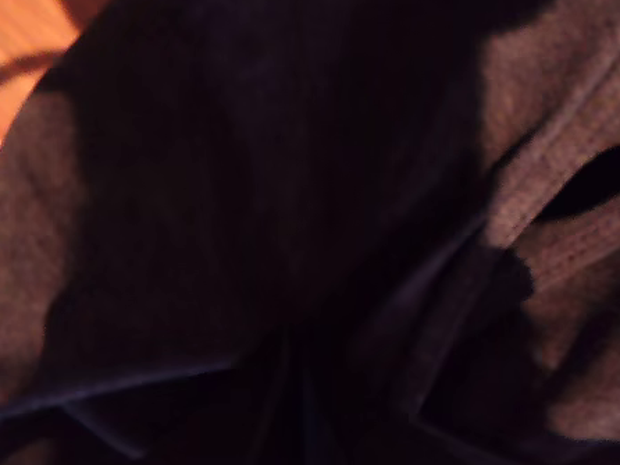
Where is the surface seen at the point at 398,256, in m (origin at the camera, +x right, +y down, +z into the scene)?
(0.018, 0.005, 0.127)

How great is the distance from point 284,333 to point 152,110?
2.16 inches

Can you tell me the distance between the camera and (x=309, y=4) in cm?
12.7

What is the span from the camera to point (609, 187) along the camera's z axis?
0.125m

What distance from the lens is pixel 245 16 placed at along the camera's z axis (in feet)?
0.422

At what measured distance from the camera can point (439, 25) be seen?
122 mm

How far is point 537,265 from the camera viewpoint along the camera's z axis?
129 mm

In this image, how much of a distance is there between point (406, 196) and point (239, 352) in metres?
0.046

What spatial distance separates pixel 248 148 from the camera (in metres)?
0.133

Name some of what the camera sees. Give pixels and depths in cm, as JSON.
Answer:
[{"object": "underwear", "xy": [610, 298], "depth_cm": 13.0}]

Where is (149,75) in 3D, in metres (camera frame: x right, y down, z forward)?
(-0.034, -0.033, 0.133)

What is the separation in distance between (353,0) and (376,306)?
0.061 meters

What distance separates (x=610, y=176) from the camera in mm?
125

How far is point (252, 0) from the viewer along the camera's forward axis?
0.128 meters

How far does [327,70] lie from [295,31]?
10mm
